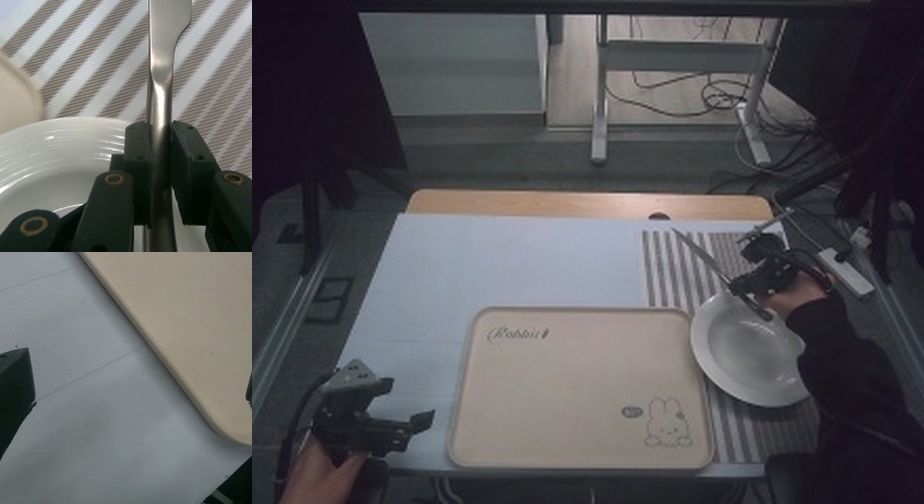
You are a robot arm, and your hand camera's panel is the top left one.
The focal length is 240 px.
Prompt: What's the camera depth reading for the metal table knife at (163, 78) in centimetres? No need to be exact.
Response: around 10 cm

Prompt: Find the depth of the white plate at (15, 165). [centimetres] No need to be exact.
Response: around 13 cm

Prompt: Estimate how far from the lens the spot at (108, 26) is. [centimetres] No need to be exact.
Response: around 18 cm

